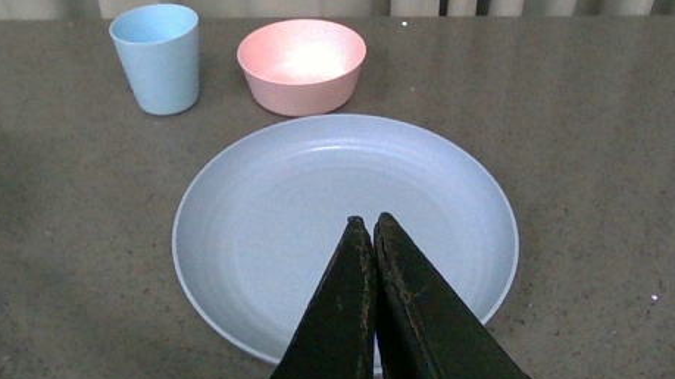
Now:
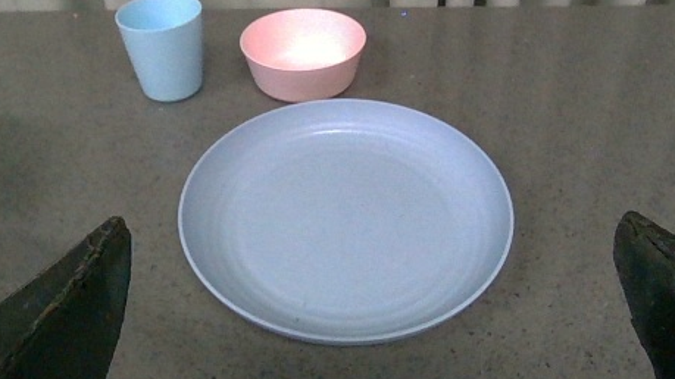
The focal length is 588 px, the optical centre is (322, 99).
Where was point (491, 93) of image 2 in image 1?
[494, 107]
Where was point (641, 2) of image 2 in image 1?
[646, 12]
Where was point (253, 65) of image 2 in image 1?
[250, 78]
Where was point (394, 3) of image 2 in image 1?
[395, 12]
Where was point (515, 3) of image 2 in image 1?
[518, 13]
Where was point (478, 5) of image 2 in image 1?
[480, 14]
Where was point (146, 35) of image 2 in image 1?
[140, 48]
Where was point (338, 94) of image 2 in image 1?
[338, 108]
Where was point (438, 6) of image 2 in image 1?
[440, 16]
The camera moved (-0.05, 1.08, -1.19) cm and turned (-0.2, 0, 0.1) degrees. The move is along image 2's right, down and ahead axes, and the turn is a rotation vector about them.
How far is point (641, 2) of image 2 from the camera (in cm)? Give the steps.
Same point in image 1: (646, 12)
Lens distortion: small
With the camera's turn undone = (646, 12) rotated by (0.2, 0, -0.1) degrees = (646, 9)
Disparity in y = 9 - 2 = 7 px, too small to triangulate
Estimated depth ≈ 70.5 cm
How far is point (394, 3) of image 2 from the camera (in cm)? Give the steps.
Same point in image 1: (395, 12)
Lens distortion: small
With the camera's turn undone = (395, 12) rotated by (0.2, 0, -0.1) degrees = (395, 10)
Disparity in y = 10 - 3 = 7 px, too small to triangulate
Estimated depth ≈ 71.6 cm
